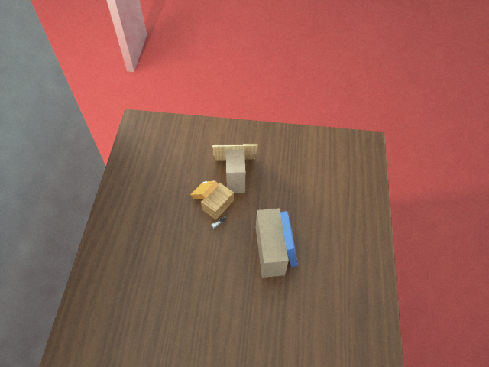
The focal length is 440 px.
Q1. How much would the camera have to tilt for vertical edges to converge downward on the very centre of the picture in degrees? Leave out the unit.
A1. 32

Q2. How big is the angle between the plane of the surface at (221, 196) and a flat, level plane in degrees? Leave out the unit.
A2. 0

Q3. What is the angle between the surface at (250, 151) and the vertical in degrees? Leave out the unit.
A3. 21

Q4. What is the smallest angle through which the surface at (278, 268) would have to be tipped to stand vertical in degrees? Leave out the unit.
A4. 0

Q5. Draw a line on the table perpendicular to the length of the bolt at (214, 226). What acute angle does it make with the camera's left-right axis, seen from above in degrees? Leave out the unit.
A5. 50

